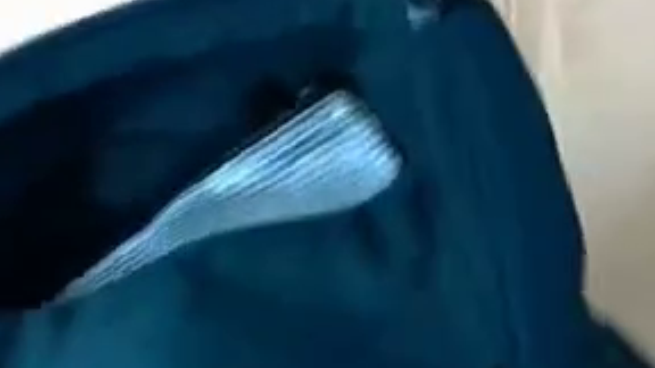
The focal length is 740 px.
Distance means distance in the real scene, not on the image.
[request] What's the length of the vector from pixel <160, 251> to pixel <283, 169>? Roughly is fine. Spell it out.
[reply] five centimetres
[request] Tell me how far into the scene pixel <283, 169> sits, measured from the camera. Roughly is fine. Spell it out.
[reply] twenty-one centimetres
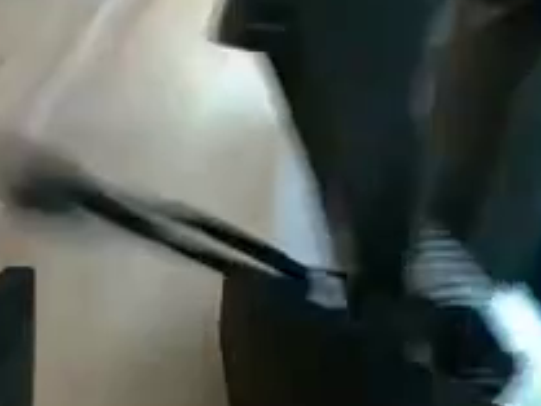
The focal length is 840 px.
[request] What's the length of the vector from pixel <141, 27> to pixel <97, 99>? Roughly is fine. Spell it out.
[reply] three centimetres
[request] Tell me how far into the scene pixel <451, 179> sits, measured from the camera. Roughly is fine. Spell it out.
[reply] fifteen centimetres
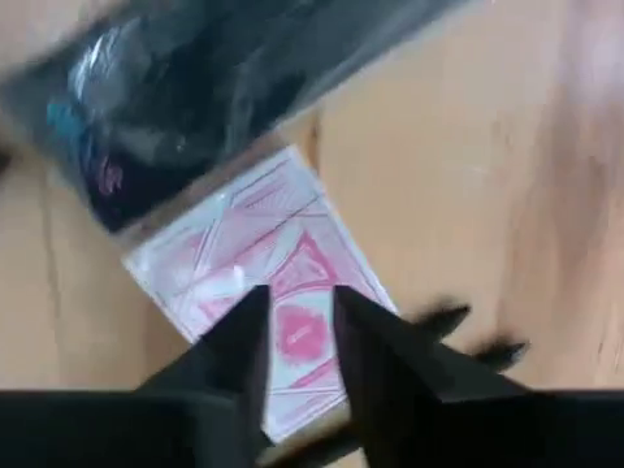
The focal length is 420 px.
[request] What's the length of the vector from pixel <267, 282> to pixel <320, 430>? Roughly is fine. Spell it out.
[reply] eight centimetres
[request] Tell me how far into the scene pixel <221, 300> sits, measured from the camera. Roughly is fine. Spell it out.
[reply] fourteen centimetres
